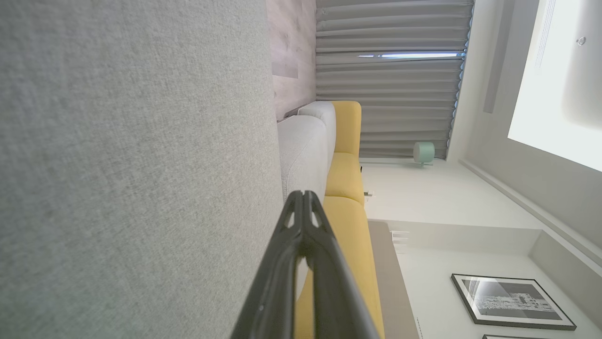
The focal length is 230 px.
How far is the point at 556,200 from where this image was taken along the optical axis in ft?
6.181

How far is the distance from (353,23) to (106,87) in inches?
145.82

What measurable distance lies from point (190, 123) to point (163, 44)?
0.049m

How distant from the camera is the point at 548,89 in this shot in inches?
82.33

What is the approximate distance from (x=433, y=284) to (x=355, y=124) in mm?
1816

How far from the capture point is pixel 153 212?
13.3 cm

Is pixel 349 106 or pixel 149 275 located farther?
pixel 349 106

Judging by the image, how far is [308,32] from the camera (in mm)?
2633

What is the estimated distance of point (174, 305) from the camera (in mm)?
152

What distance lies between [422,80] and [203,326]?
12.463 feet

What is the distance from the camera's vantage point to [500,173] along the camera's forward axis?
8.658 feet

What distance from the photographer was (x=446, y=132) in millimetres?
3377

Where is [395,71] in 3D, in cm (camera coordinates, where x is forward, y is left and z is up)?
(319.3, -133.6, 151.8)

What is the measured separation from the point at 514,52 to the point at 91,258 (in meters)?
3.744

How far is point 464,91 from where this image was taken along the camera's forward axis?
3081 millimetres

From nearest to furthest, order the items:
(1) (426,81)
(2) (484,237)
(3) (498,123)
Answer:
(2) (484,237) < (3) (498,123) < (1) (426,81)

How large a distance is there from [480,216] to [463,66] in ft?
7.229

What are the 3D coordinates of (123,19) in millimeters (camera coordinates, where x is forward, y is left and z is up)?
(110, 89, 80)

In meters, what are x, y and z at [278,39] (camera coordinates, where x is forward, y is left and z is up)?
(1.555, 0.152, 0.961)

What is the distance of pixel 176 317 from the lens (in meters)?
0.153

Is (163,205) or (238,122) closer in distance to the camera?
(163,205)

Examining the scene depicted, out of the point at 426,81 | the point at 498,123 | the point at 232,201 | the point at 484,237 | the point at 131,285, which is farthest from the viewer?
the point at 426,81

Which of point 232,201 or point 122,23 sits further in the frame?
point 232,201
